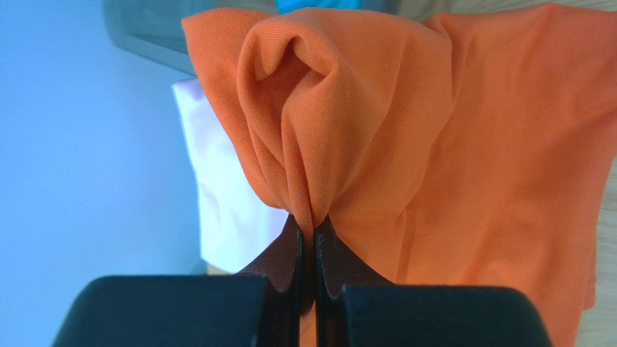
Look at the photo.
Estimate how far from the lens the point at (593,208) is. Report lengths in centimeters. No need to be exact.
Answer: 18
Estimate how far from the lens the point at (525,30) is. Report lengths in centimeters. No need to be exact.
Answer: 19
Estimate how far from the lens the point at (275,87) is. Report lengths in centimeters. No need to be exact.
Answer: 12
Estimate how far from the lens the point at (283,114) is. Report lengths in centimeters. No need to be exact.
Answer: 11
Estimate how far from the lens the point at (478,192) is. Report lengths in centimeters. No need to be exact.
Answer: 21
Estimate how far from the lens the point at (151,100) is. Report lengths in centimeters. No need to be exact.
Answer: 38
